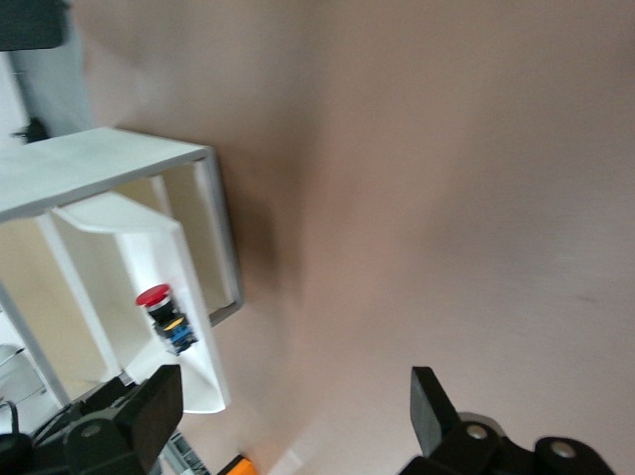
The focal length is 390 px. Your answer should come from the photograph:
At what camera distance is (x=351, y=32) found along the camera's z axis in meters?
0.331

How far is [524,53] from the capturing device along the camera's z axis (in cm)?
25.1

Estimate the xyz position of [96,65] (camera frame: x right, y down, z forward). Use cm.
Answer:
(-40.2, -31.3, 70.6)

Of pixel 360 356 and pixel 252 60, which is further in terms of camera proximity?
pixel 360 356

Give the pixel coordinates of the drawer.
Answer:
[118, 256]

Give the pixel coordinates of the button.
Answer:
(161, 314)

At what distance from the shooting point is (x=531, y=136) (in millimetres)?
267

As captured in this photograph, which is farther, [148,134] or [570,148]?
[148,134]

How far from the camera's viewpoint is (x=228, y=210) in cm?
58.2

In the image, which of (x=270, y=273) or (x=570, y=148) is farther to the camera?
(x=270, y=273)

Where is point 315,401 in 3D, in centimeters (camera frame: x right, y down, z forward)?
(-0.2, 27.0, 63.3)

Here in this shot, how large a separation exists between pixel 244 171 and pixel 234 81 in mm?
112

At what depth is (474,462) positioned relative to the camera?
91 mm

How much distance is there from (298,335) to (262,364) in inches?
6.87

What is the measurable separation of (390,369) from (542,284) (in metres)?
0.226

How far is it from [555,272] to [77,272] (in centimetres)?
50.5

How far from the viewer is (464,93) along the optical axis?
28.7cm

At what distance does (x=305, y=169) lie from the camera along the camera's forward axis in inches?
17.09

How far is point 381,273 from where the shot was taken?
1.369ft
